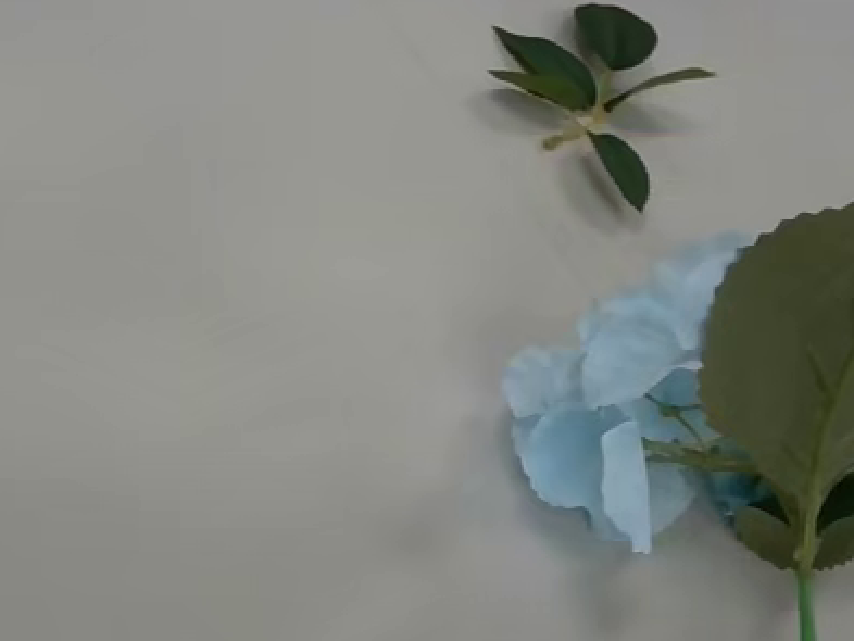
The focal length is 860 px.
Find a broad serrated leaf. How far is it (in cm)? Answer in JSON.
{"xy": [531, 53], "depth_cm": 39.6}
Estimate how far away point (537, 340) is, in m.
0.322
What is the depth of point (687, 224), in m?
0.397
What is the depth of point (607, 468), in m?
0.236
